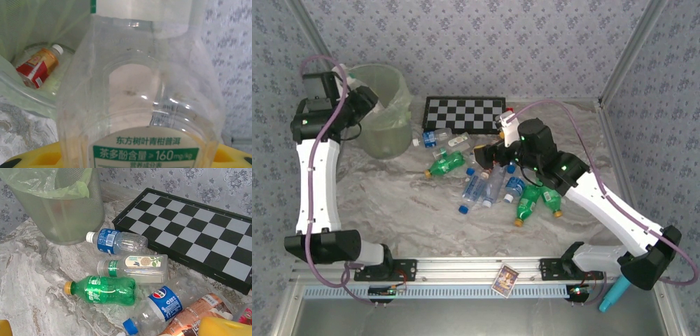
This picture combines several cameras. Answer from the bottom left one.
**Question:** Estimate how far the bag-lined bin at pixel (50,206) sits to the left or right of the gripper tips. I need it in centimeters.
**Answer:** left 12.3 cm

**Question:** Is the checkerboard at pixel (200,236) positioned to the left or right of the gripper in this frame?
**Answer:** right

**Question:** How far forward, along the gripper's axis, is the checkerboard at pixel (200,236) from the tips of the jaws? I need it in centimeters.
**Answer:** 35.8 cm

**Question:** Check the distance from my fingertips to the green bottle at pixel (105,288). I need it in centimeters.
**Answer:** 30.6 cm

